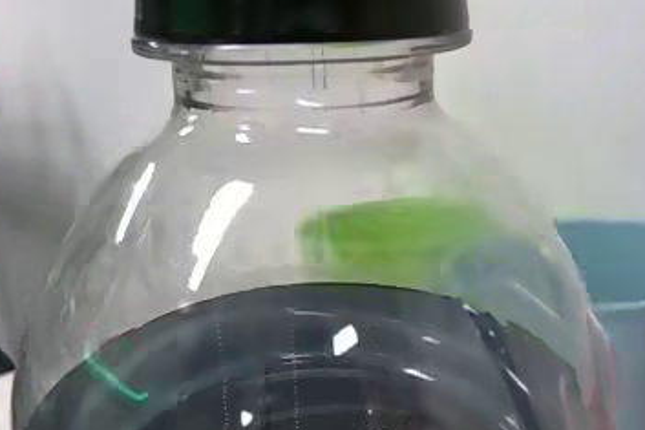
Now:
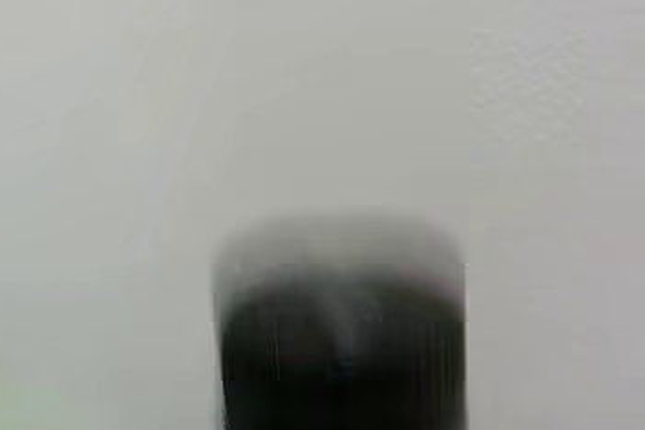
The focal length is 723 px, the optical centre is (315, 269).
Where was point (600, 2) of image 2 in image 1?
out of view
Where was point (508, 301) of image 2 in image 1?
out of view
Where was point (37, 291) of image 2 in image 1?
[575, 75]
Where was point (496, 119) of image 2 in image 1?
out of view
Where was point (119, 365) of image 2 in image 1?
[641, 113]
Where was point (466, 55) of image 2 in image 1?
out of view
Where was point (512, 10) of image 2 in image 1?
out of view
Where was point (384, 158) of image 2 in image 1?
out of view
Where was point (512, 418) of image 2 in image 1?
out of view
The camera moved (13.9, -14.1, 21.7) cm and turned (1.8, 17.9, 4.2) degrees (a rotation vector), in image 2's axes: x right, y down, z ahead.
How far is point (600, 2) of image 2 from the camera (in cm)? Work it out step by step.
Same point in image 1: out of view, so can't triangulate
Estimated depth ≈ 16.1 cm
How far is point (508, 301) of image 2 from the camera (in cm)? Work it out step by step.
Same point in image 1: out of view, so can't triangulate
Estimated depth ≈ 19.6 cm
